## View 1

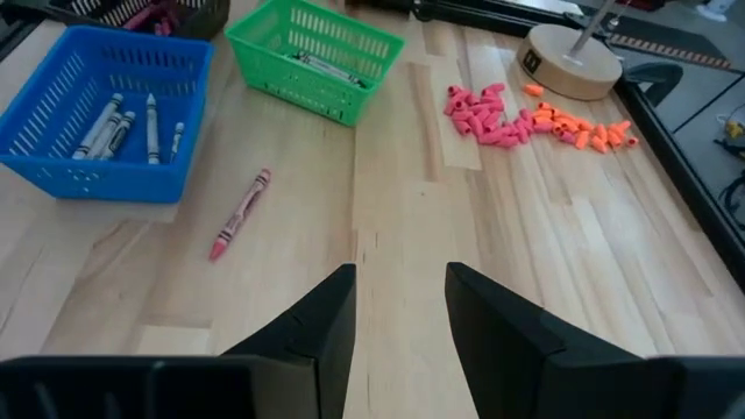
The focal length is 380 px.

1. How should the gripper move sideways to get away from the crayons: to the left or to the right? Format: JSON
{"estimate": "right"}
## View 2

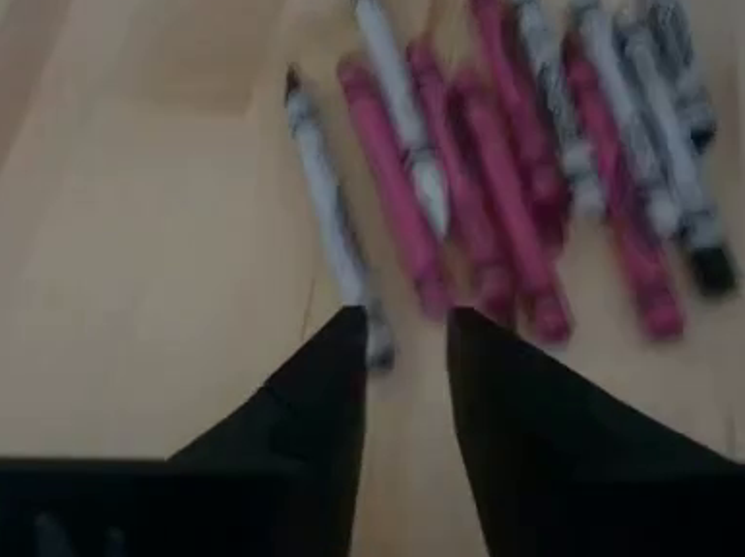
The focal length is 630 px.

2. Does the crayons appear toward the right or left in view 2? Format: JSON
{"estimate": "right"}
